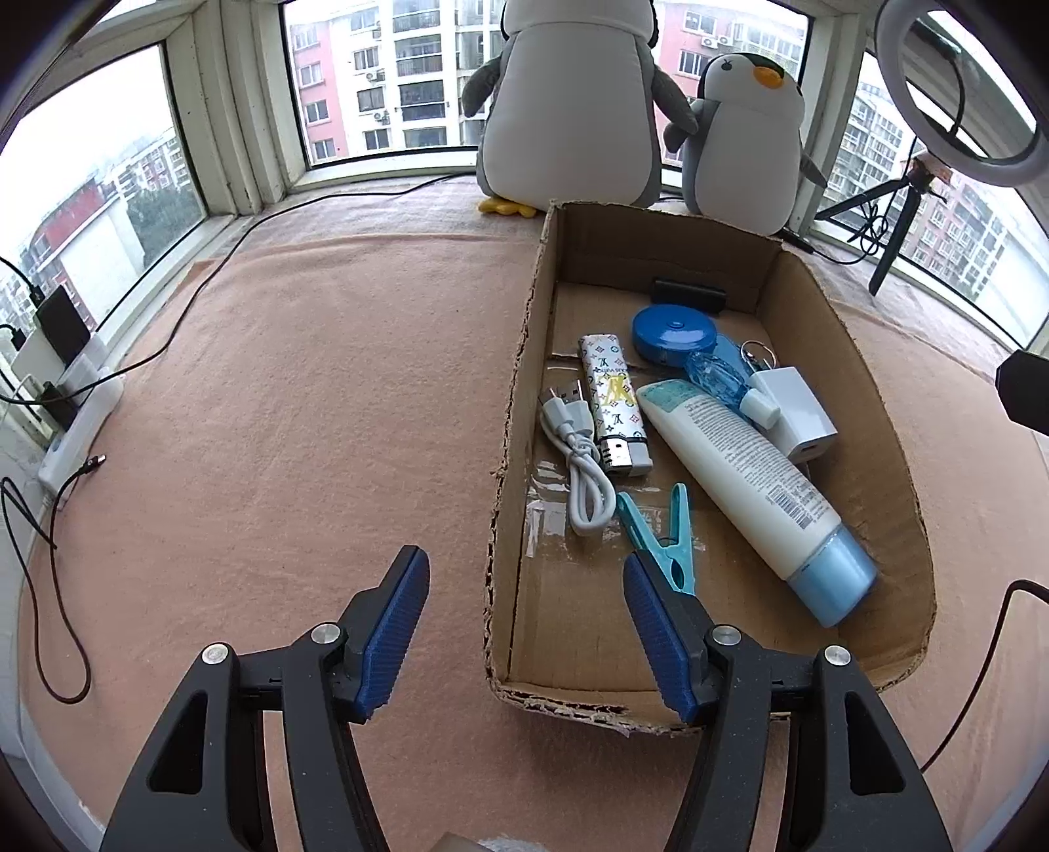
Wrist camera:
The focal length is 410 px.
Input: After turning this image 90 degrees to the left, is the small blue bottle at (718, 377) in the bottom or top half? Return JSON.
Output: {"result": "top"}
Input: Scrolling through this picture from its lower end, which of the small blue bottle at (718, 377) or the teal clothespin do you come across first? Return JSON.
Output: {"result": "the teal clothespin"}
